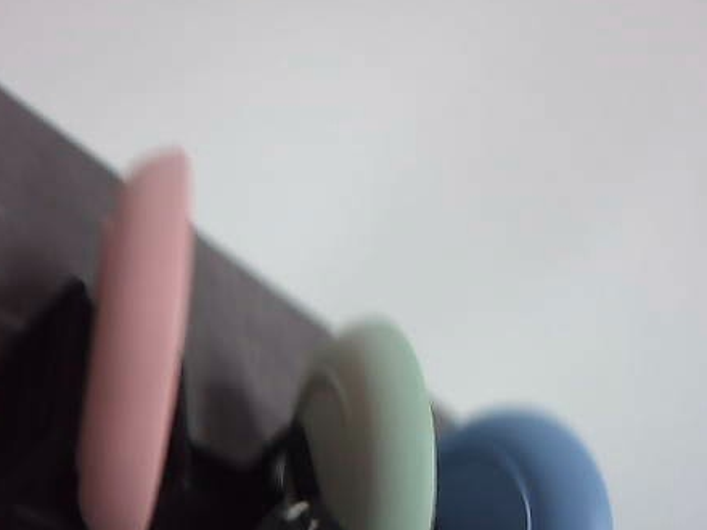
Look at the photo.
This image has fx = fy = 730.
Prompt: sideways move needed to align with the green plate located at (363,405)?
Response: right 0.033 m

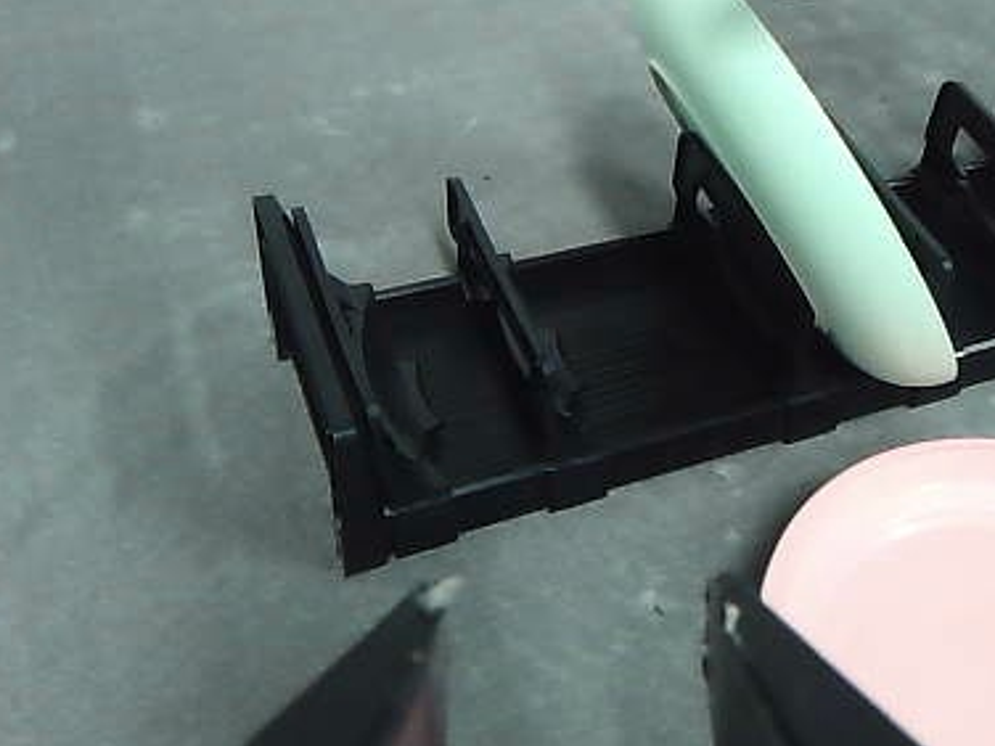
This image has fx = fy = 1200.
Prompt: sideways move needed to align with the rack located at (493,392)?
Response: left 0.036 m

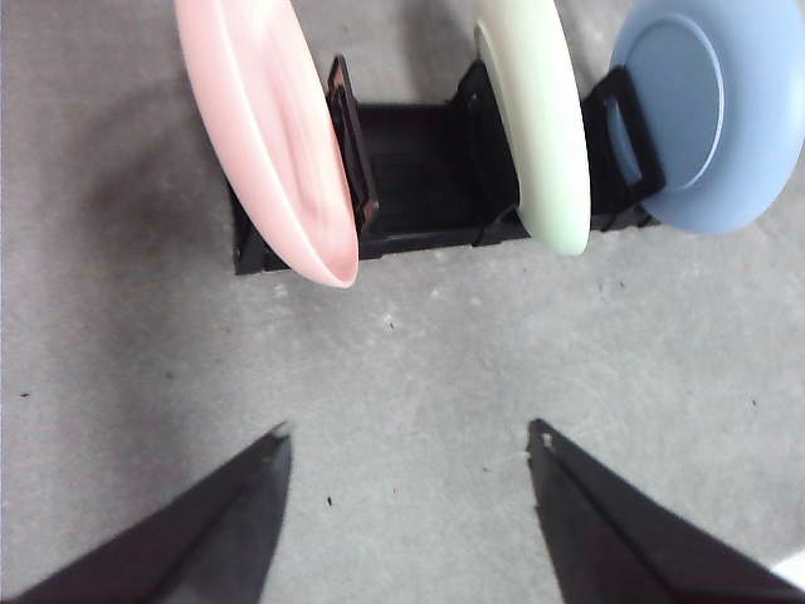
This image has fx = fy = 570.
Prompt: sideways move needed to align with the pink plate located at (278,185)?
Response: left 0.055 m

